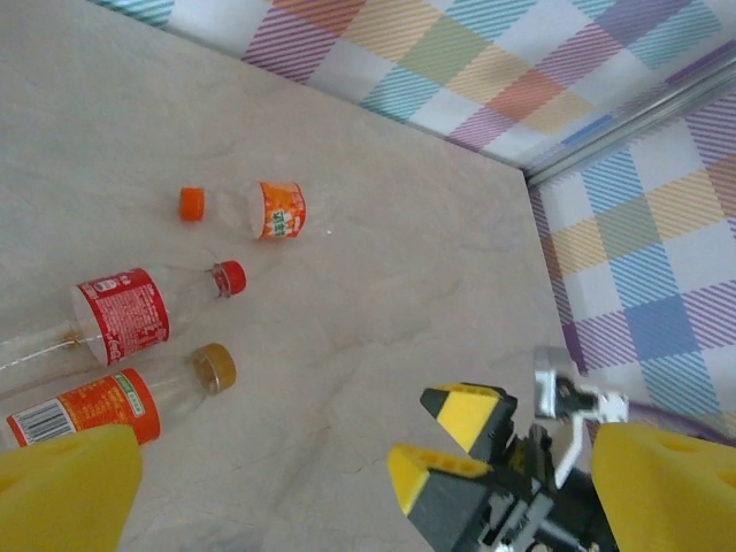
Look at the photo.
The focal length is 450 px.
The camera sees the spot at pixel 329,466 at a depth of 17.0 inches.
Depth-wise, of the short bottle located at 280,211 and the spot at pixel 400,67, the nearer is the short bottle located at 280,211.
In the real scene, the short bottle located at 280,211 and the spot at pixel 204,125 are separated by 5.4 inches, point to point.
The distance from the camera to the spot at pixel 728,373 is 25.0 inches.
